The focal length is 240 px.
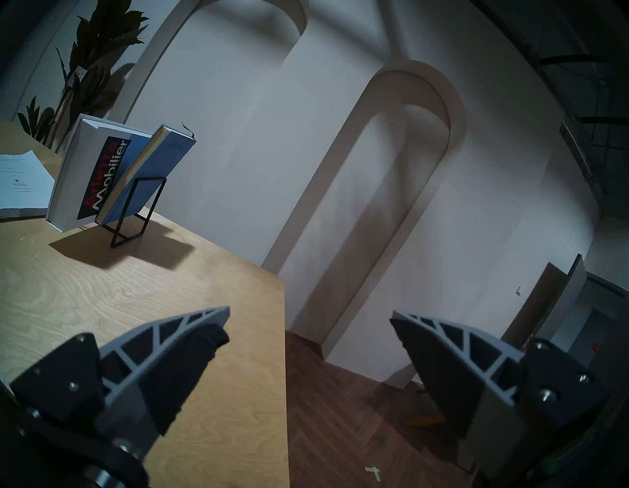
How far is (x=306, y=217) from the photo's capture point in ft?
5.645

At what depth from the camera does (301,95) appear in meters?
1.340

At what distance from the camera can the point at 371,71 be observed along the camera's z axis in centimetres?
135.0

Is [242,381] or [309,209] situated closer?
[242,381]

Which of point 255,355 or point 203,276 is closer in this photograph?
point 255,355

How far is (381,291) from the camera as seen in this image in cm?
172.2

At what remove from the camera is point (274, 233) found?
1515 mm

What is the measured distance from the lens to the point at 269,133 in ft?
4.497

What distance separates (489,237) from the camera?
1.746m

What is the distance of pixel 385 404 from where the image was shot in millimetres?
1659

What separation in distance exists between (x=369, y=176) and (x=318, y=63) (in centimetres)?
79.9

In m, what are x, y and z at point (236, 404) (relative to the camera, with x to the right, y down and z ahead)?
(-0.092, 0.199, 0.275)

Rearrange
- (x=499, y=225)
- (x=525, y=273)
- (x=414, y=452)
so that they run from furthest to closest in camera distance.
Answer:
(x=525, y=273), (x=499, y=225), (x=414, y=452)

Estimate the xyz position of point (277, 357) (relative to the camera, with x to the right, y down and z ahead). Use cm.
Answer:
(-5.8, 19.4, 39.9)

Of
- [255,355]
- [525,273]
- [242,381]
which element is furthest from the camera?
[525,273]

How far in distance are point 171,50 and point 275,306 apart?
1829 mm

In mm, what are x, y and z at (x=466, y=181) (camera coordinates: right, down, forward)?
(1114, -447, 1606)

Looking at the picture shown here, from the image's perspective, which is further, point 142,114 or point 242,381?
point 142,114

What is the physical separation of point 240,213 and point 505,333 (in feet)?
9.725

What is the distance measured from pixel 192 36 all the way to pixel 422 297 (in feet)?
8.093

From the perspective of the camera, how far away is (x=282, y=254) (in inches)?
69.47

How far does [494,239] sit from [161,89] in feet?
8.744

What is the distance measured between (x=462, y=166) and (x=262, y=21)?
1.686 metres
